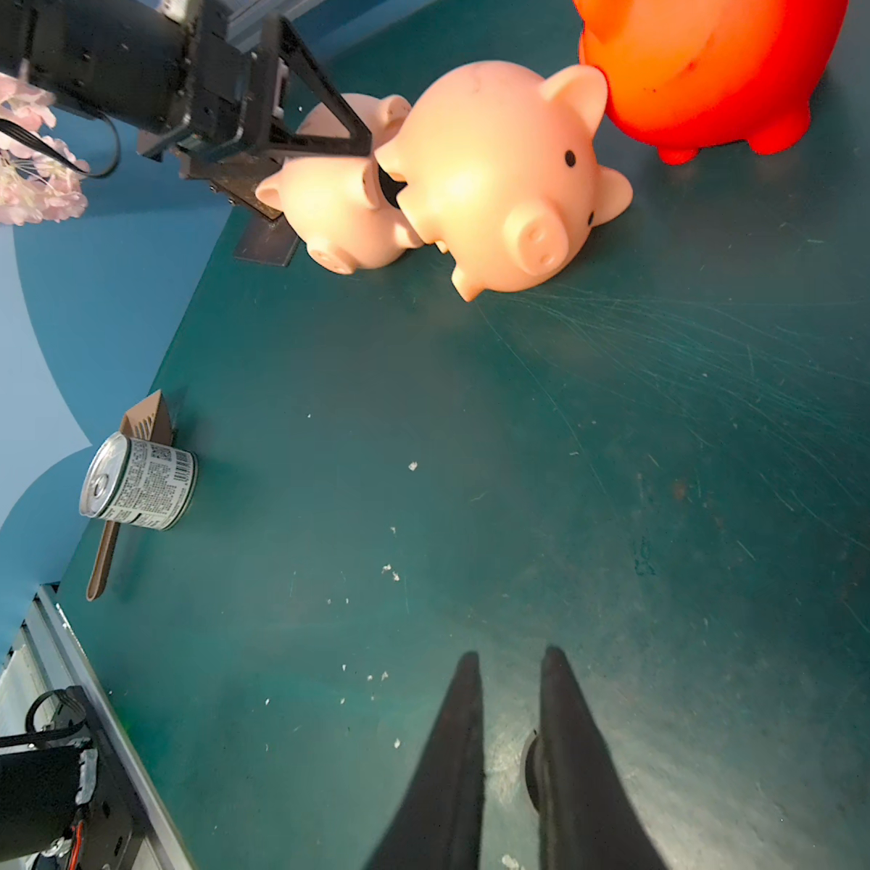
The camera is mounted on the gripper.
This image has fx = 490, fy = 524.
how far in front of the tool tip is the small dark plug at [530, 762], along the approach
0.065 metres

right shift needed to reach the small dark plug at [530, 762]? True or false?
true

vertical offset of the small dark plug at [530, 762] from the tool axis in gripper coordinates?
down: 0.139 metres

